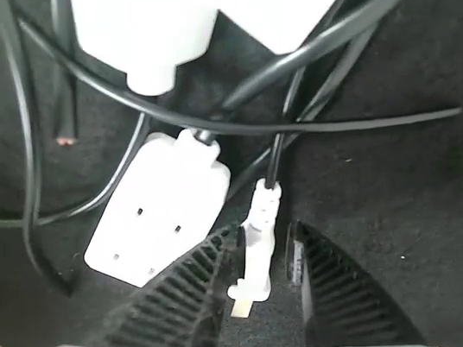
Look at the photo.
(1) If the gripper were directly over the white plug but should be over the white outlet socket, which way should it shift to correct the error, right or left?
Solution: left
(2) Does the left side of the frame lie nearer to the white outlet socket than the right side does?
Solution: yes
